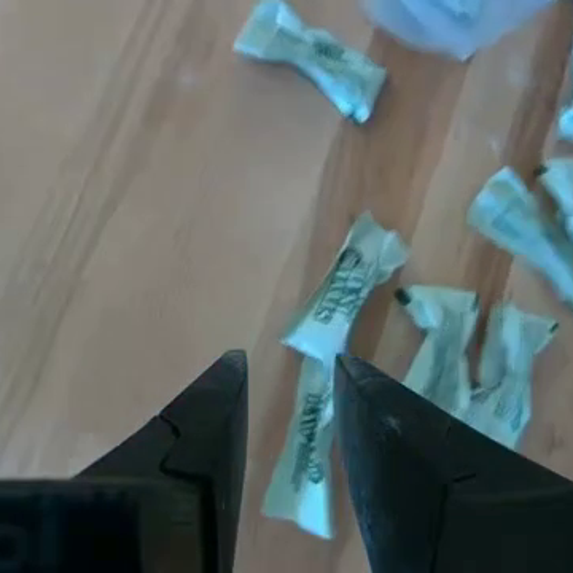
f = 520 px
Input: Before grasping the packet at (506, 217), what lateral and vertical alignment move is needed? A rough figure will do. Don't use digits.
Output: right nine centimetres, up one centimetre
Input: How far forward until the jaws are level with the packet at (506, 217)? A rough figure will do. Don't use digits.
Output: eleven centimetres
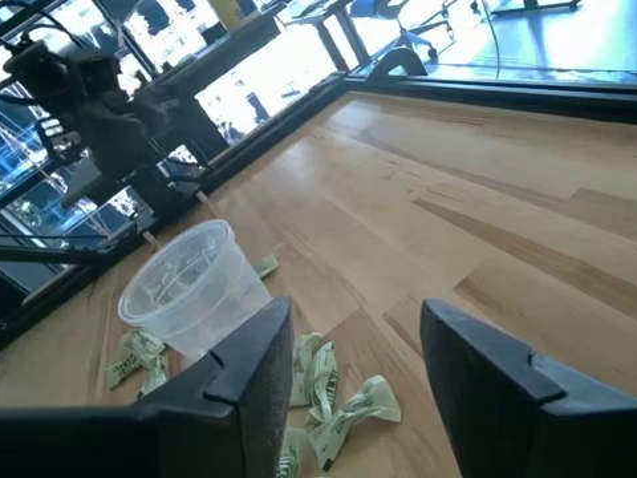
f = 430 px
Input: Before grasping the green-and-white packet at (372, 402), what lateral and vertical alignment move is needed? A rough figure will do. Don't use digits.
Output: right two centimetres, down eleven centimetres
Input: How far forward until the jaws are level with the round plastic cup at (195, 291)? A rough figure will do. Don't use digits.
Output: sixteen centimetres
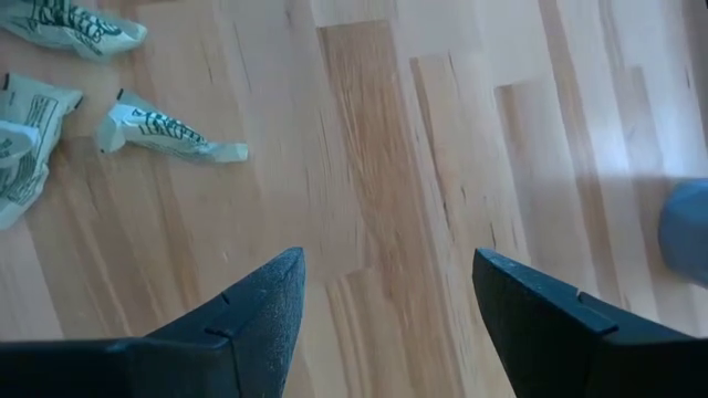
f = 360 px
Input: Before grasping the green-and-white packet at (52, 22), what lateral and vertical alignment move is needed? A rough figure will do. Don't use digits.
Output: left twelve centimetres, up seven centimetres
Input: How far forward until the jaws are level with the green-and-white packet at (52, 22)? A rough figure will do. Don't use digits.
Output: five centimetres
